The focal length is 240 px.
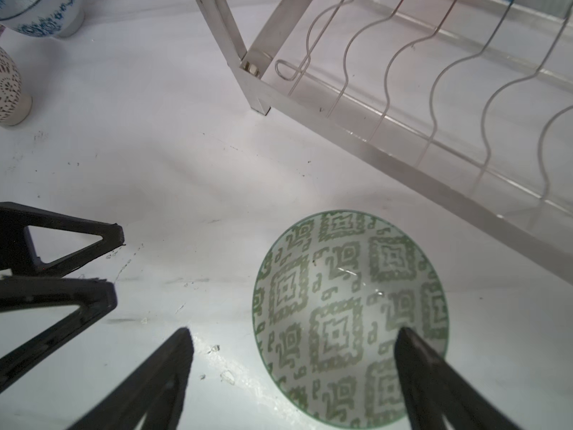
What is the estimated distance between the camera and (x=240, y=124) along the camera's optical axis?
0.25 meters

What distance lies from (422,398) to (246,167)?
0.679ft

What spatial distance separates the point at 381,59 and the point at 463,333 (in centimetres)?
23.6

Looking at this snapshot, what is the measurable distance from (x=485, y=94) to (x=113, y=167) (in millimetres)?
379

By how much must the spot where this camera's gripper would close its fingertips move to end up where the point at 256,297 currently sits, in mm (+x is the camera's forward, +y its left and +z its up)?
(67, 21, -6)

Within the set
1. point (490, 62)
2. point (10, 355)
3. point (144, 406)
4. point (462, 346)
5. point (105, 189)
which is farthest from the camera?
point (105, 189)

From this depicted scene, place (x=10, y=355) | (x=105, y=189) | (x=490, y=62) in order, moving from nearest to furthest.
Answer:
1. (x=10, y=355)
2. (x=490, y=62)
3. (x=105, y=189)

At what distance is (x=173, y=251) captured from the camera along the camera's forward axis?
0.24 m

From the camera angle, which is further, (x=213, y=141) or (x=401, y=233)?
(x=213, y=141)

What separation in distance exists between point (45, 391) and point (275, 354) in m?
0.25

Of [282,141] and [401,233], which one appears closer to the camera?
[401,233]

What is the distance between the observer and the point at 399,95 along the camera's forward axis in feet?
0.72

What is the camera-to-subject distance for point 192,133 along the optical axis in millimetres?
259

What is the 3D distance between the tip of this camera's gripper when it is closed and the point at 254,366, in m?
0.14

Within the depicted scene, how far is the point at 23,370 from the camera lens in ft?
0.39

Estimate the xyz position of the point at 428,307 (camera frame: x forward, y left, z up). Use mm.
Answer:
(152, -90, -54)

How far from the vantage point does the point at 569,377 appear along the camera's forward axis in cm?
16.8

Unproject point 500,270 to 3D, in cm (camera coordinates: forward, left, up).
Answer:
(18.5, -16.7, -4.0)

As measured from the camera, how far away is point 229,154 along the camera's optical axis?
0.25 m

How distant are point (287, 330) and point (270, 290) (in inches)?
1.34

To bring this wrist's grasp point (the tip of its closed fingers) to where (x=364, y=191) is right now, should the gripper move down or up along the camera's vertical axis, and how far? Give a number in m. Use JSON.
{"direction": "up", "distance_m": 0.067}

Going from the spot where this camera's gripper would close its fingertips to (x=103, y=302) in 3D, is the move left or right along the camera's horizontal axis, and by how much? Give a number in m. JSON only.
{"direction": "left", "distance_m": 0.099}

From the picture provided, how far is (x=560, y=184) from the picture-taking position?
0.605 ft

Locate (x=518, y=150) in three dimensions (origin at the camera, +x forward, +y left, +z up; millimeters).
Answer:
(193, -192, 50)

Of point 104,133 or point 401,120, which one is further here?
point 104,133

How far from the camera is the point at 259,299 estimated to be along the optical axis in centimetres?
16.5
